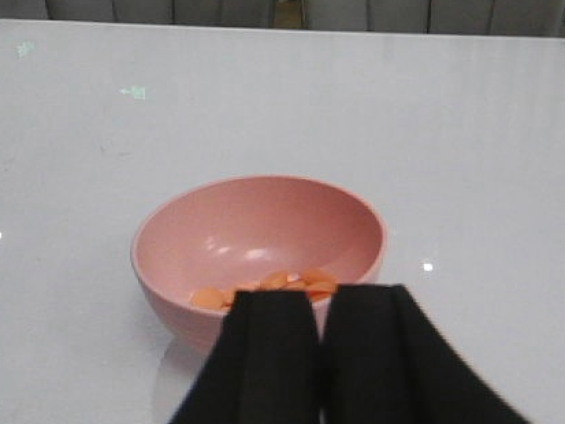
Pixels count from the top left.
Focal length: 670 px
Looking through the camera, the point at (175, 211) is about 408 millimetres away.
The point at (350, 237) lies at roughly 408 millimetres from the camera.
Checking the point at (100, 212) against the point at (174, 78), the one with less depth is the point at (100, 212).
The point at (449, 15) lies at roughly 1241 millimetres from the camera.
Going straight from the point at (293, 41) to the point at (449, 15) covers 518 millimetres.
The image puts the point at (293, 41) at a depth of 851 millimetres.
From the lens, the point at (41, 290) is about 426 millimetres away.
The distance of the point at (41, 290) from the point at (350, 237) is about 192 millimetres.
